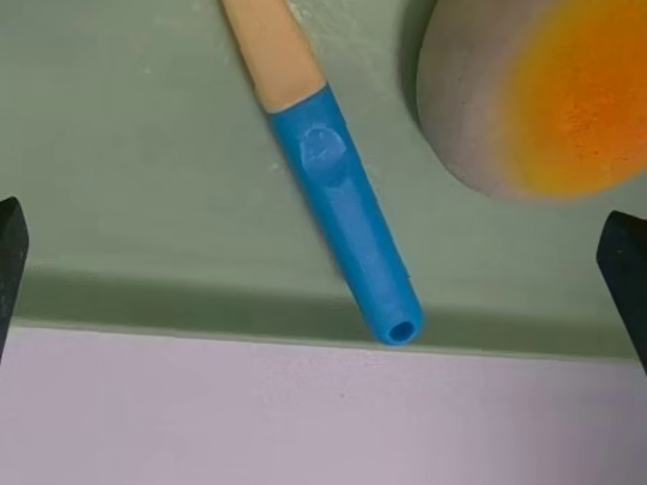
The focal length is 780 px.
Question: depth check: the point at (290, 207) vs the point at (555, 11), which is farther
Answer: point at (290, 207)

Question: Of the two, the point at (16, 189) and the point at (433, 180), which one is farther back?
Answer: point at (433, 180)

Question: Is it the point at (246, 404) or the point at (325, 236) that's closer to the camera?
Answer: point at (325, 236)

Question: What depth does the camera see the point at (463, 195) at? Answer in m.
Answer: 0.208

Question: In the actual world, the point at (246, 404) is how far from the point at (463, 195)? Answer in m.
Answer: 0.089

Question: Using depth, how far is the point at (555, 11) from the point at (290, 207)? Answer in m.
Answer: 0.074

Question: Kindly provide the distance between the point at (16, 189) and the point at (325, 236). Answer in m.
Answer: 0.077

